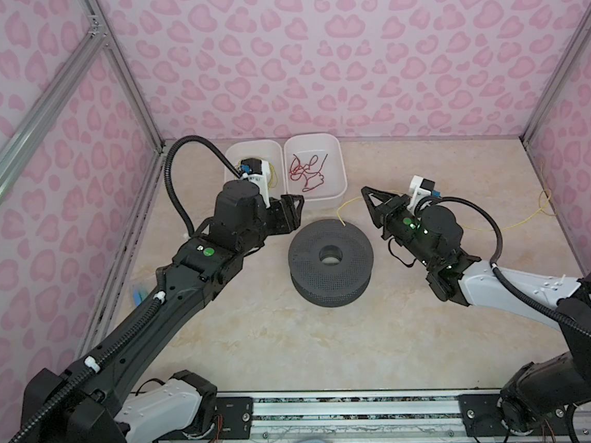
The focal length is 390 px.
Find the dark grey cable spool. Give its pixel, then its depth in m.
(337, 279), 0.863 m
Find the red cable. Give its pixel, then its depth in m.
(297, 169), 1.144 m
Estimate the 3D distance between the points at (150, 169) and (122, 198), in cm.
16.4
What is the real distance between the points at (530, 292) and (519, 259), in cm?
49.3
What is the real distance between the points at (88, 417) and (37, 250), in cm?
52.3
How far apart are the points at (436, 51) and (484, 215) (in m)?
0.48
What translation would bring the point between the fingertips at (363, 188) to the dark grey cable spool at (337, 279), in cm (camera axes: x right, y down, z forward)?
-5.4, 20.3, 4.3
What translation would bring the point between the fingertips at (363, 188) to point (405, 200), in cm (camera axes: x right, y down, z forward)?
7.0, 1.8, -8.6
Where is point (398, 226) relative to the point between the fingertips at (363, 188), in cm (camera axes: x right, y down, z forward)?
5.7, 6.7, -8.6
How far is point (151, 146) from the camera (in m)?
1.24
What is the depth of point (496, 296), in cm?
58.6
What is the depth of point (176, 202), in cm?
57.7
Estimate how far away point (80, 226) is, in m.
0.90
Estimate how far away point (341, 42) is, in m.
1.02
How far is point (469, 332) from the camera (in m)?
0.86
